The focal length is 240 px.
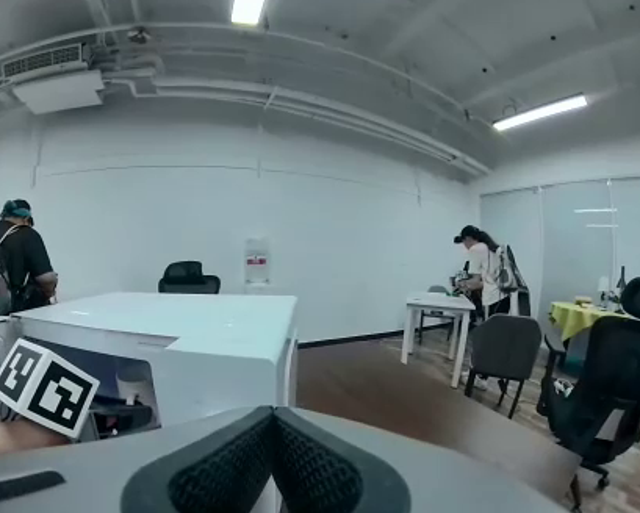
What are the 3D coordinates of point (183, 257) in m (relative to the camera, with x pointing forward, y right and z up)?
(2.176, -1.382, 0.026)

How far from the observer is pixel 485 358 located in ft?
4.110

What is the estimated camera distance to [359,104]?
288.8 centimetres

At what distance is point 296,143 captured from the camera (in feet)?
9.115

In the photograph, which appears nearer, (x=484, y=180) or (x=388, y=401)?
(x=388, y=401)

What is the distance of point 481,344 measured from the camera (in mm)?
1279

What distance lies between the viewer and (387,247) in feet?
10.751

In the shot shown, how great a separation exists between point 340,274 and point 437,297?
115.1 centimetres

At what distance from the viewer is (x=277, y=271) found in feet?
8.526

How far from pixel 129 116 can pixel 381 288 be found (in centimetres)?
373.7

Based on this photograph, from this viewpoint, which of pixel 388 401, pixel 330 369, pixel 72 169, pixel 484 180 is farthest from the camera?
pixel 484 180

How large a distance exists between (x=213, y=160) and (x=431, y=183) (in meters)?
3.230

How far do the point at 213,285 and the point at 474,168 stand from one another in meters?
4.363

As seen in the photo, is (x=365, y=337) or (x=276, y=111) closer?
(x=276, y=111)

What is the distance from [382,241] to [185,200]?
2477mm

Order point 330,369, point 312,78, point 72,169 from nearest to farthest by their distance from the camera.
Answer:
point 330,369 < point 72,169 < point 312,78

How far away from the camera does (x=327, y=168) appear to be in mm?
2934

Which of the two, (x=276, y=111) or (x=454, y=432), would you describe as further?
(x=276, y=111)

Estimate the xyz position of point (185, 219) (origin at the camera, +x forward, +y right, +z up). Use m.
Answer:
(2.204, -1.365, 0.419)

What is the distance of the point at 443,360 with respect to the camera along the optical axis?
250.4cm

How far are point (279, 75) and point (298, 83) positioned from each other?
0.232m

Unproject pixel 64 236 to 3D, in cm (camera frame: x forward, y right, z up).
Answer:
(162.1, -258.3, 32.8)

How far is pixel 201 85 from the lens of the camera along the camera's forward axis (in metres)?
1.832
